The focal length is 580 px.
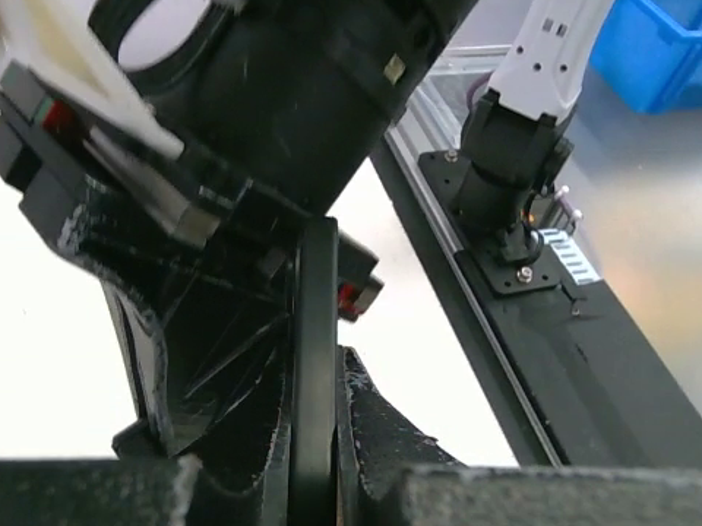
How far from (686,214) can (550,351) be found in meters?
0.283

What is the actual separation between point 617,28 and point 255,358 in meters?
0.767

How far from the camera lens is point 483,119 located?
1.588 feet

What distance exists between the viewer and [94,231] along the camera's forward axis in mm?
113

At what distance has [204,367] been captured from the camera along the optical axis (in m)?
0.170

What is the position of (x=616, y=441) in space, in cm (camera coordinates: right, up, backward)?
(20.6, -13.9, -44.6)

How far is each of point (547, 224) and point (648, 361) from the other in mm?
173

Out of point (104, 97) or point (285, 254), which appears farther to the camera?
point (285, 254)

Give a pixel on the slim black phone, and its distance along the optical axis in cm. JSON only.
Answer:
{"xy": [316, 301], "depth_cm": 11.4}

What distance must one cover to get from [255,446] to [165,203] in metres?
0.053

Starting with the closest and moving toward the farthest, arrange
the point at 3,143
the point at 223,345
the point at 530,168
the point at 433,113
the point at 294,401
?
the point at 294,401
the point at 3,143
the point at 223,345
the point at 530,168
the point at 433,113

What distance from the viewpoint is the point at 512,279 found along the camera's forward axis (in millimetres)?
537

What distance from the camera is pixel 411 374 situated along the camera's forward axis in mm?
463

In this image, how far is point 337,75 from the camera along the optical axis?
0.136 metres

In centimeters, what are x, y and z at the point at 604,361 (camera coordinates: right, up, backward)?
(21.6, -8.5, -49.5)

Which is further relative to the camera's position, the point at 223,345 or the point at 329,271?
the point at 223,345

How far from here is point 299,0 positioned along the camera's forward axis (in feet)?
0.436

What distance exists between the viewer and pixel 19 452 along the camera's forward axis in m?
0.374
